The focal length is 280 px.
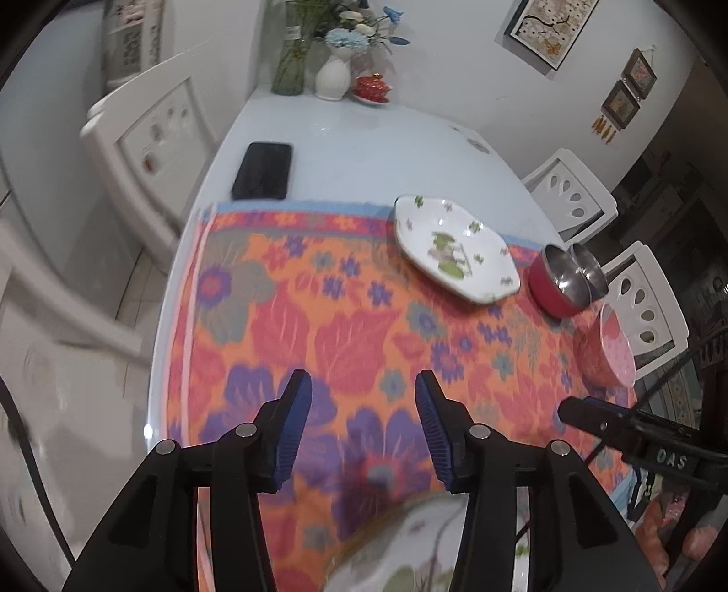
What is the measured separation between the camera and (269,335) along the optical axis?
0.238 m

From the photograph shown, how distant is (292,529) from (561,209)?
108.6 centimetres

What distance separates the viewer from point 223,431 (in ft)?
0.588

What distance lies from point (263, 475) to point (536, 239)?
2.077 ft

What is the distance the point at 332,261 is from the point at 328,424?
0.171 meters

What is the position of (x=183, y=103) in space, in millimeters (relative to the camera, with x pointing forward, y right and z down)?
(364, -346, -378)

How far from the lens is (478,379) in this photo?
27.6 centimetres

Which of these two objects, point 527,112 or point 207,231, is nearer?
point 207,231

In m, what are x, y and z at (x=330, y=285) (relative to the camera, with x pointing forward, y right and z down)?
(0.288, -0.035, -0.011)

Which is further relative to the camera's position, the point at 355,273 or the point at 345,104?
the point at 345,104

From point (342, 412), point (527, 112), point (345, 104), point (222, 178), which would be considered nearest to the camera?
point (342, 412)

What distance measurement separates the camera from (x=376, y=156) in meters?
0.497

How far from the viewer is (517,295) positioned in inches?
14.74

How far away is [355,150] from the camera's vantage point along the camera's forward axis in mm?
489

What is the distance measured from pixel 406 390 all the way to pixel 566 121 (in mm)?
1303

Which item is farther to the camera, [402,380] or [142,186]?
[142,186]

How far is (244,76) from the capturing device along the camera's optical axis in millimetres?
473

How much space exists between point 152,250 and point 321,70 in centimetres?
62.3

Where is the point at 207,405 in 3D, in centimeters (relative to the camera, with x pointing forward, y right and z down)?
(18.6, -12.4, 8.6)

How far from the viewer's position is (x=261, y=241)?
29.4cm

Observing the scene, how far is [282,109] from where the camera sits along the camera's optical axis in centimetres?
53.6

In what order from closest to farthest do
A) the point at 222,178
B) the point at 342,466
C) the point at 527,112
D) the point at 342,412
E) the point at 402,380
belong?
the point at 342,466, the point at 342,412, the point at 402,380, the point at 222,178, the point at 527,112

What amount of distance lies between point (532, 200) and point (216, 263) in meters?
0.777
